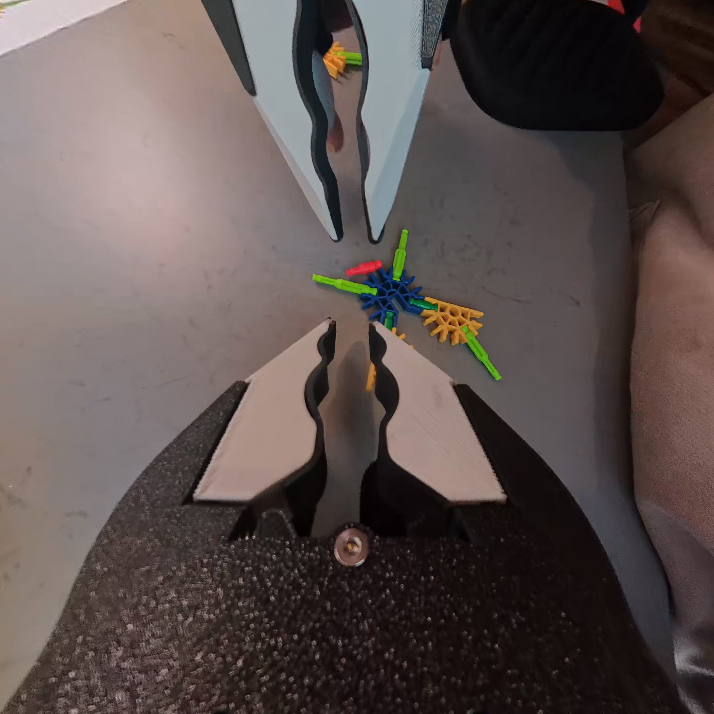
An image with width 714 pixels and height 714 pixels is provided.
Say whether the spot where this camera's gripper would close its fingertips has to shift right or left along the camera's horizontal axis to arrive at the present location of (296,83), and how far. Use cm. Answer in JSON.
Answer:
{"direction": "left", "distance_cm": 2.3}

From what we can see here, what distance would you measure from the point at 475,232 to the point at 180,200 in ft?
0.606

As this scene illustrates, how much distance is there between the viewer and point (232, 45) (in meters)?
0.111

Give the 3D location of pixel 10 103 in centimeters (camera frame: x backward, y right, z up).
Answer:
(-16.7, -19.3, 14.1)

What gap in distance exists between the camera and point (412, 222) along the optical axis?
197 mm

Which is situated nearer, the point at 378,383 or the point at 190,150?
the point at 378,383

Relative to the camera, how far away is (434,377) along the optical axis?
0.099 m

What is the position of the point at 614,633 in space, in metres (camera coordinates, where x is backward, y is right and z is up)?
(-0.046, 0.039, -0.042)

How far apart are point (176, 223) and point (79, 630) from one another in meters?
0.178

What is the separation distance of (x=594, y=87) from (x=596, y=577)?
1.112 ft

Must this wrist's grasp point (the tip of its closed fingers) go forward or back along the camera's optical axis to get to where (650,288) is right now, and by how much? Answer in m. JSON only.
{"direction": "forward", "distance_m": 0.033}

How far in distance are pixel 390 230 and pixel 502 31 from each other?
19.5cm

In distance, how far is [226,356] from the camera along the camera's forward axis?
0.508 feet

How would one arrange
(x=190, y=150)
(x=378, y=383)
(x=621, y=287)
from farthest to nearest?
(x=621, y=287), (x=190, y=150), (x=378, y=383)

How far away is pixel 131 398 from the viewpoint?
142 mm

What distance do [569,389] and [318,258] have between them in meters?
0.174

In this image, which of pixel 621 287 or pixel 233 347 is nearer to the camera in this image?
pixel 233 347

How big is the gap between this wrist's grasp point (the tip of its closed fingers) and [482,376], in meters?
0.083

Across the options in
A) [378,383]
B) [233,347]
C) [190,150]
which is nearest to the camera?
[378,383]

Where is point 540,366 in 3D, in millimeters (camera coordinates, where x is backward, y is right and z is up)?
(-187, 114, -6)

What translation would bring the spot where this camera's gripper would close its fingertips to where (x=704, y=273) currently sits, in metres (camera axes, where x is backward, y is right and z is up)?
(-0.011, 0.190, 0.031)

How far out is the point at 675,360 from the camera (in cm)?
15.7

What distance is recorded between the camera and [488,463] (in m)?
0.071

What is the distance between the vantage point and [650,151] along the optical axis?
0.773ft

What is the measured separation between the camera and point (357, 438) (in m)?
0.156

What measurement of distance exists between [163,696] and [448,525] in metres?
0.051
